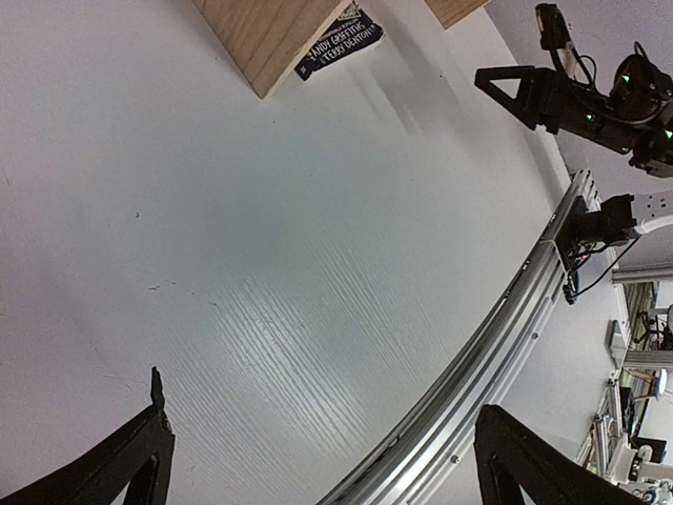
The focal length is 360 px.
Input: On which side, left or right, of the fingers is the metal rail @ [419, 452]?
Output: right
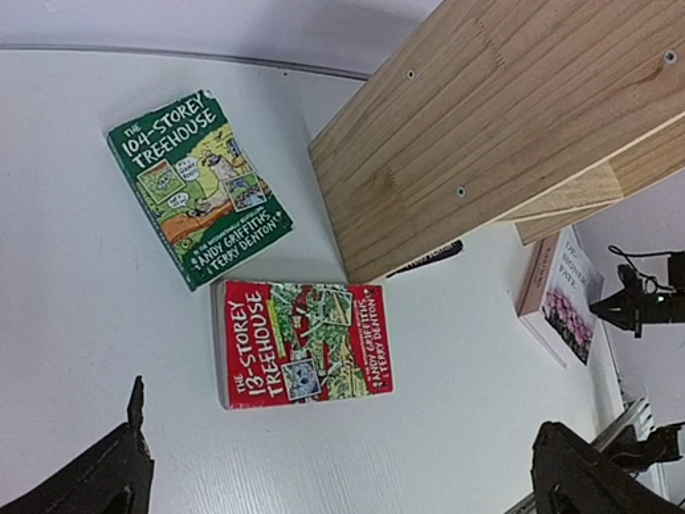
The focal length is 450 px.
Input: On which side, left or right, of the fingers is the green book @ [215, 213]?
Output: left
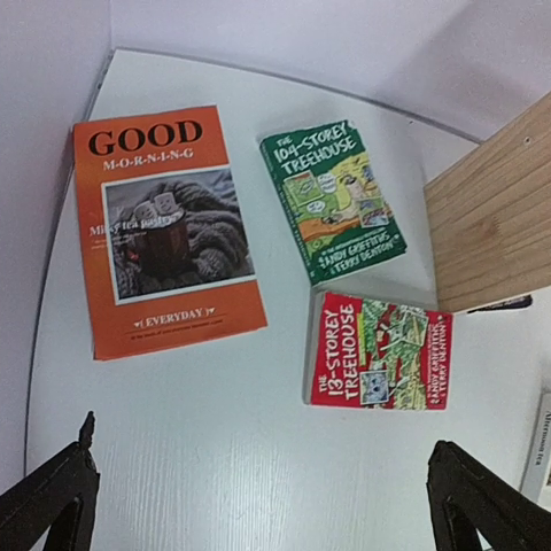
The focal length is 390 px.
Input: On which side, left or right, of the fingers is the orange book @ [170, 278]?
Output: left
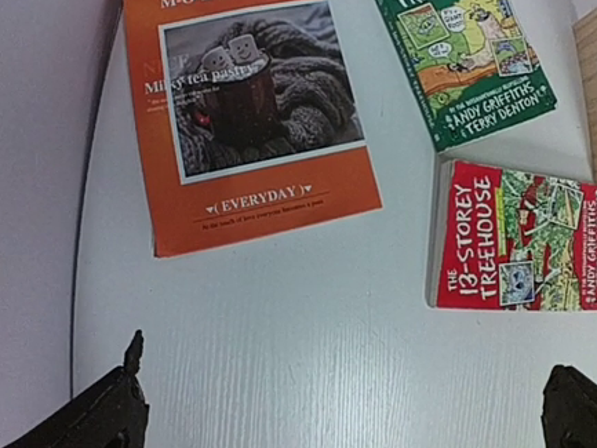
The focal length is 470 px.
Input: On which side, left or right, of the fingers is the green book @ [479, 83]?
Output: right
